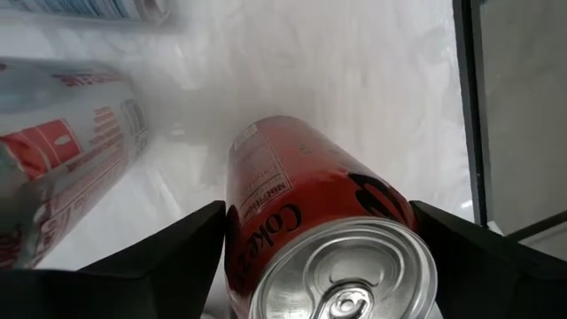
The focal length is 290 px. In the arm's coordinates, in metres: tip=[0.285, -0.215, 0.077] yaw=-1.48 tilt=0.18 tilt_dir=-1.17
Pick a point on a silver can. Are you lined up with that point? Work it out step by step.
Silver can: pixel (353, 271)
Where the gripper would land: (312, 212)
Gap right in the image ≈ 0.003 m
Gap up in the image ≈ -0.002 m
Image right, in the arm's axes = (cos(yaw), sin(yaw)) = (cos(-1.48), sin(-1.48)) = (0.091, -0.996)
Image up, in the arm's axes = (-sin(yaw), cos(yaw)) = (0.996, 0.091)
Move = gap right · image right + gap up · image up = 0.003 · (0.091, -0.996) + (-0.002) · (0.996, 0.091) = (-0.002, -0.003) m
Goal = tip + move = (0.285, -0.215) + (-0.002, -0.003) = (0.283, -0.218) m
Length of the move = √((-0.002)² + (-0.003)²) = 0.004 m
Lined up (within 0.02 m)? 0.004 < 0.02, so yes
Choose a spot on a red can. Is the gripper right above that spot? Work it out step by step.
Red can: pixel (302, 186)
Where the gripper would land: (312, 212)
Gap right in the image ≈ -0.009 m
Gap up in the image ≈ 0.020 m
Image right, in the arm's axes = (cos(yaw), sin(yaw)) = (cos(-1.48), sin(-1.48)) = (0.091, -0.996)
Image up, in the arm's axes = (-sin(yaw), cos(yaw)) = (0.996, 0.091)
Move = gap right · image right + gap up · image up = -0.009 · (0.091, -0.996) + 0.020 · (0.996, 0.091) = (0.019, 0.011) m
Goal = tip + move = (0.285, -0.215) + (0.019, 0.011) = (0.304, -0.204) m
Length of the move = √(0.019² + 0.011²) = 0.022 m
Lined up (within 0.02 m)? 0.022 ≥ 0.02, so no
